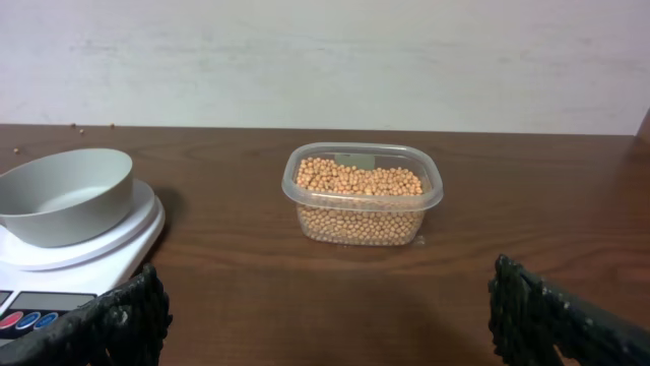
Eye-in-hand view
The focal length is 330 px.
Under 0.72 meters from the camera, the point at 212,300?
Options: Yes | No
Yes
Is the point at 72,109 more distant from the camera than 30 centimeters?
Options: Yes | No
Yes
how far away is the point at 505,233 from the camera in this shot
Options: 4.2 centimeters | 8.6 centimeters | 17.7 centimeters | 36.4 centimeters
36.4 centimeters
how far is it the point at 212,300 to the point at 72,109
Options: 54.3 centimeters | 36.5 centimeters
54.3 centimeters
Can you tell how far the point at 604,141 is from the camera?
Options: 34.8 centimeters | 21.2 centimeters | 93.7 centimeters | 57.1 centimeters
57.1 centimeters
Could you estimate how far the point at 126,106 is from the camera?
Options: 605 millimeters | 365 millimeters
605 millimeters
